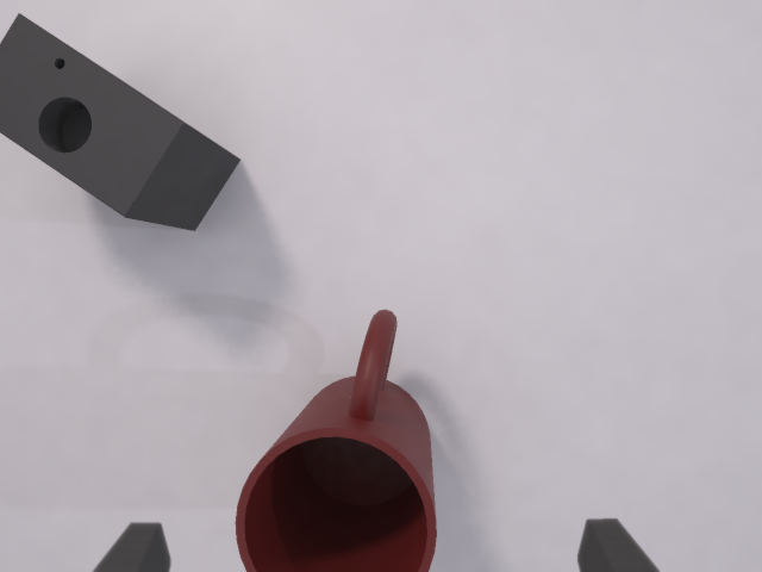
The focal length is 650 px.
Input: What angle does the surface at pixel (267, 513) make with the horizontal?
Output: 90°
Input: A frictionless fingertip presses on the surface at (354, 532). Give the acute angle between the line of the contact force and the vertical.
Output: 90°
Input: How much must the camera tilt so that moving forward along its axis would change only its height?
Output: 4°
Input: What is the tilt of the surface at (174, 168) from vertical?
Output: 0°
